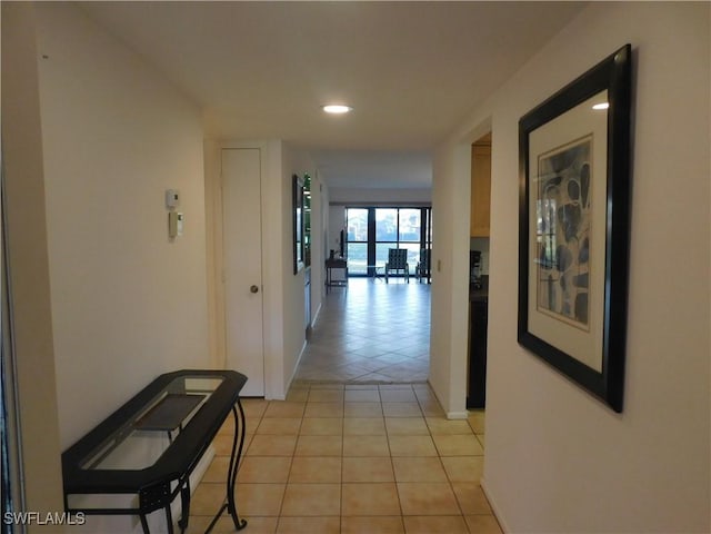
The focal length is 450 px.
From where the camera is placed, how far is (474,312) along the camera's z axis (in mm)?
3393

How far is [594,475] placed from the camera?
135 centimetres

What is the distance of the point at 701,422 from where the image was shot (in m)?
0.91

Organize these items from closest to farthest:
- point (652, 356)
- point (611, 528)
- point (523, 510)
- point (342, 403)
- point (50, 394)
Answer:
1. point (50, 394)
2. point (652, 356)
3. point (611, 528)
4. point (523, 510)
5. point (342, 403)

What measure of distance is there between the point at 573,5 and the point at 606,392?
1.12m

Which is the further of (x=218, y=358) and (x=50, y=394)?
(x=218, y=358)

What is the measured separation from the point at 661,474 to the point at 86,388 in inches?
62.5

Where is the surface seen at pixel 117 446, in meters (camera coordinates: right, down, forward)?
(-0.76, 0.57, 1.45)

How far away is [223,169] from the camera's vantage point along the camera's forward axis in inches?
141

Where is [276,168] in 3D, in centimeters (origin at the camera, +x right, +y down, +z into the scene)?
(-62, -77, 356)

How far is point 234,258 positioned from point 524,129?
2.54 m

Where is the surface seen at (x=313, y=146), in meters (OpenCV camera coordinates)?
(-0.36, -1.03, 3.88)

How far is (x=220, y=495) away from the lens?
7.93ft

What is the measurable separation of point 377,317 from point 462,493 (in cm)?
469

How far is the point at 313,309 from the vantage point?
6684 millimetres

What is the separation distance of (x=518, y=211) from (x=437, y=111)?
0.98m

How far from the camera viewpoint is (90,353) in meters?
1.43

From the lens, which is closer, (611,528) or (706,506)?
(706,506)

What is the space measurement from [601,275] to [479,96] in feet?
4.45

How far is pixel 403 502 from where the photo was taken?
2.35 m

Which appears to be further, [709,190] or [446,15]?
[446,15]

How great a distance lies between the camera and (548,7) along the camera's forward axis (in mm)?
1350

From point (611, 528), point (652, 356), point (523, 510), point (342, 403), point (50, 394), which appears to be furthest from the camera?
point (342, 403)
